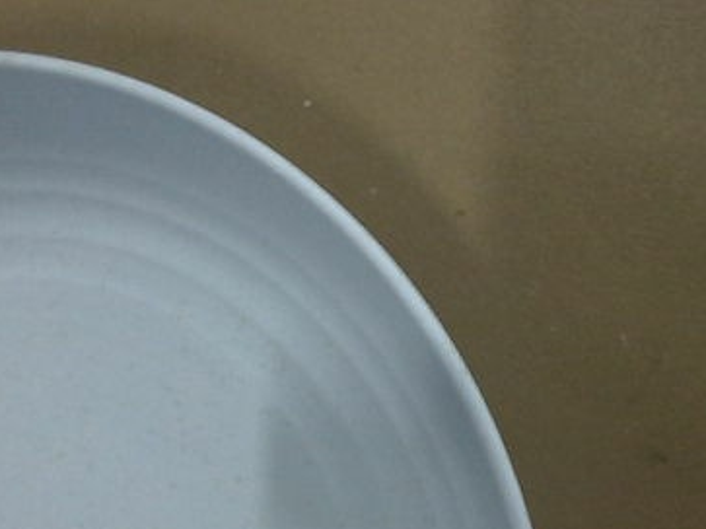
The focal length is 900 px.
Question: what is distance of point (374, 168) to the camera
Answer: 173 mm.

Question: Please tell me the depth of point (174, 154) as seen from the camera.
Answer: 165 mm.

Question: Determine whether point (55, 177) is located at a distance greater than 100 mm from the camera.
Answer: Yes.

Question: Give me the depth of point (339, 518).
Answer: 169 mm.

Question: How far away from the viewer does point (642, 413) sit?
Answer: 158 mm.

